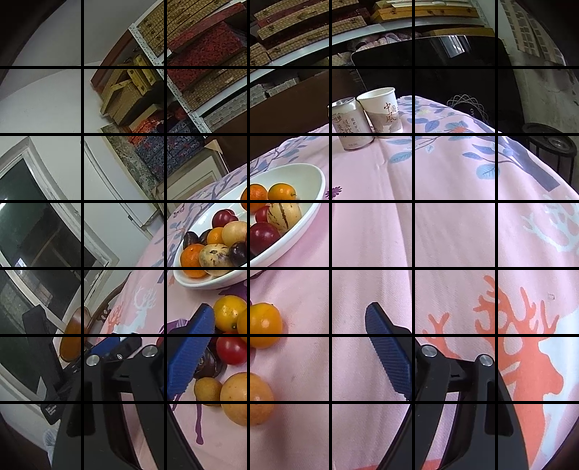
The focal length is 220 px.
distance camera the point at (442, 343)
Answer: Around 10.8cm
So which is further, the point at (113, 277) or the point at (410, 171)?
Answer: The point at (113, 277)
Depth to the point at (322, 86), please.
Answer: Around 88.5cm
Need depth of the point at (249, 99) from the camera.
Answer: Around 102.4cm
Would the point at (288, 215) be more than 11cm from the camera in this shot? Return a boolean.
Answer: True
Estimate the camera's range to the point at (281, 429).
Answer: Around 11.9cm
